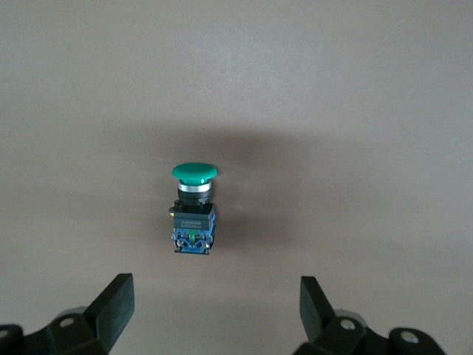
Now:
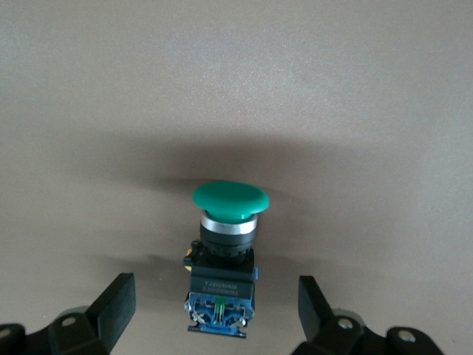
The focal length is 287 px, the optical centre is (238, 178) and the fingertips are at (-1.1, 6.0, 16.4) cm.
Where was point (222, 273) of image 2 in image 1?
[191, 216]
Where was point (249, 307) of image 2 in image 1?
[209, 235]
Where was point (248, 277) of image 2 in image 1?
[206, 217]
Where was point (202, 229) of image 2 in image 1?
[179, 191]
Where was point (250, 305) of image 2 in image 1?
[209, 234]
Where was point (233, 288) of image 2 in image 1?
[199, 224]
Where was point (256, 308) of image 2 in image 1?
[216, 237]
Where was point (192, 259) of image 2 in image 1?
[174, 209]
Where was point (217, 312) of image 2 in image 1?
[191, 240]
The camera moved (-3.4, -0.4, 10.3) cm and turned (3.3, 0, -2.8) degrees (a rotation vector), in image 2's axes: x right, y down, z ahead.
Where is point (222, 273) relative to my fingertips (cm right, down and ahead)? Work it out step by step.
Match in image 1: (191, 216)
Lens distortion: small
With the camera's turn undone = (191, 216) rotated by (-3.3, 0, 2.8) degrees = (188, 231)
Parallax in y = 231 − 273 = -42 px
Pixels from centre = 231 − 178 = 53 px
Depth = (focal length × move down − pixels from centre × move ahead) / parallax = (287 × (-0.4) − 53 × 10.3) / (-42) = (-114.8 − 545.9) / (-42) = -660.7 / (-42) = 15.7 cm
Right of the camera = (x − centre x) × depth / focal length = (222 − 238) × 15.7 / 287 = -0.9 cm
Down from the camera = (y − centre y) × depth / focal length = (273 − 178) × 15.7 / 287 = 5.2 cm
From the fingertips = (right, down, depth) − fingertips = (-0.9, 5.2, 15.7) − (-1.1, 6.0, 16.4) = (0.2, -0.8, -0.7) cm
Would closing now pinch that exact spot? yes
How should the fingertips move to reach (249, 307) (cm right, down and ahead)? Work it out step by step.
Match in image 1: (209, 235)
Lens distortion: small
With the camera's turn undone = (209, 235) rotated by (-3.3, 0, 2.8) degrees = (205, 251)
Parallax in y = 251 − 307 = -56 px
Pixels from centre = 251 − 178 = 73 px
Depth = (focal length × move down − pixels from centre × move ahead) / parallax = (287 × (-0.4) − 73 × 10.3) / (-56) = (-114.8 − 751.9) / (-56) = -866.7 / (-56) = 15.5 cm
Right of the camera = (x − centre x) × depth / focal length = (249 − 238) × 15.5 / 287 = 0.6 cm
Down from the camera = (y − centre y) × depth / focal length = (307 − 178) × 15.5 / 287 = 7.0 cm
From the fingertips = (right, down, depth) − fingertips = (0.6, 7.0, 15.5) − (-1.1, 6.0, 16.4) = (1.7, 1.0, -0.9) cm
Would closing now pinch that exact spot? yes
